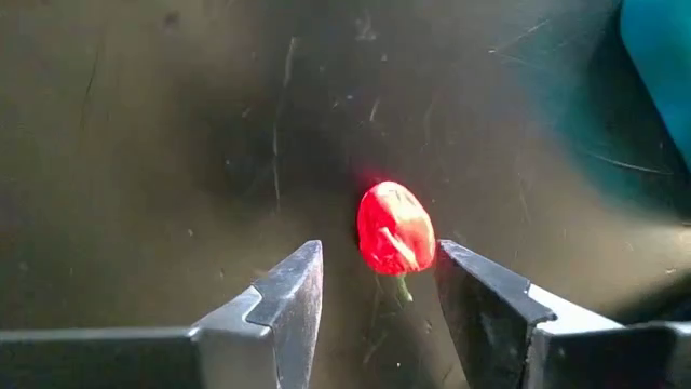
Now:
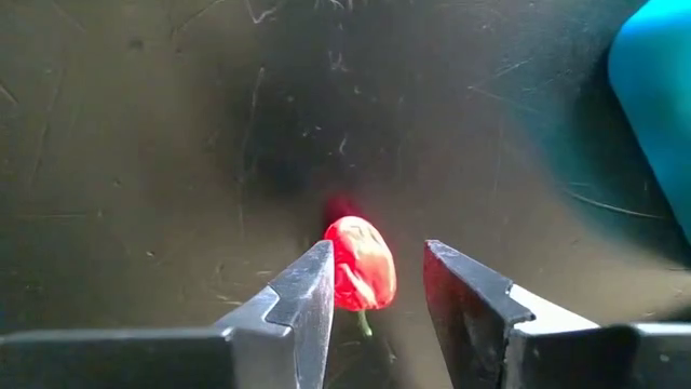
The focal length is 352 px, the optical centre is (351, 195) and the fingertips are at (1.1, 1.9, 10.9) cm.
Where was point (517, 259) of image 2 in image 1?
[542, 224]
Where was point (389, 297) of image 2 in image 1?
[429, 259]
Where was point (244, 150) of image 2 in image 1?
[278, 123]
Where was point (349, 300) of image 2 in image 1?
[391, 264]
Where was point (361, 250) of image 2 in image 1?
[399, 213]
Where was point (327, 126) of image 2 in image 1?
[358, 95]
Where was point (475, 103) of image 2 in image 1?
[496, 67]
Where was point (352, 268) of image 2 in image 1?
[392, 231]
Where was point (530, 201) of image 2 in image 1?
[551, 164]
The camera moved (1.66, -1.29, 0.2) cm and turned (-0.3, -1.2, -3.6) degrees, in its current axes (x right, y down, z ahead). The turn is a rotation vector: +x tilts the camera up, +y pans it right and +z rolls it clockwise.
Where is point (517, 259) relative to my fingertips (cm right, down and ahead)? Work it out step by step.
Same point in image 1: (542, 224)
Lens distortion: small
Corrected for the turn = (542, 224) rotated by (0.3, 1.2, 3.6) degrees = (549, 235)
Parallax in x = 549 - 517 = 32 px
Pixels from centre = 549 - 351 = 198 px
Depth = (focal length * move right - pixels from centre * move ahead) / parallax = (352 * 1.66 - 198 * 0.2) / 32 = (584.32 - 39.6) / 32 = 544.72 / 32 = 17.0 cm
Right of the camera = (x - centre x) * depth / focal length = (517 - 351) * 17.0 / 352 = 8.0 cm
Down from the camera = (y - centre y) * depth / focal length = (259 - 195) * 17.0 / 352 = 3.1 cm
Offset = (right, down, depth) - fingertips = (8.0, 3.1, 17.0) - (1.1, 1.9, 10.9) = (6.9, 1.2, 6.1) cm
Would closing now pinch that exact spot? no
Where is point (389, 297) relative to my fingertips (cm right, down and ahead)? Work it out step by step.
Same point in image 1: (429, 259)
Lens distortion: small
Corrected for the turn = (429, 259) rotated by (0.3, 1.2, 3.6) degrees = (433, 262)
Parallax in x = 433 - 389 = 44 px
Pixels from centre = 433 - 351 = 82 px
Depth = (focal length * move right - pixels from centre * move ahead) / parallax = (352 * 1.66 - 82 * 0.2) / 44 = (584.32 - 16.4) / 44 = 567.92 / 44 = 12.9 cm
Right of the camera = (x - centre x) * depth / focal length = (389 - 351) * 12.9 / 352 = 1.4 cm
Down from the camera = (y - centre y) * depth / focal length = (297 - 195) * 12.9 / 352 = 3.7 cm
Offset = (right, down, depth) - fingertips = (1.4, 3.7, 12.9) - (1.1, 1.9, 10.9) = (0.3, 1.8, 2.0) cm
Would closing now pinch that exact spot? no
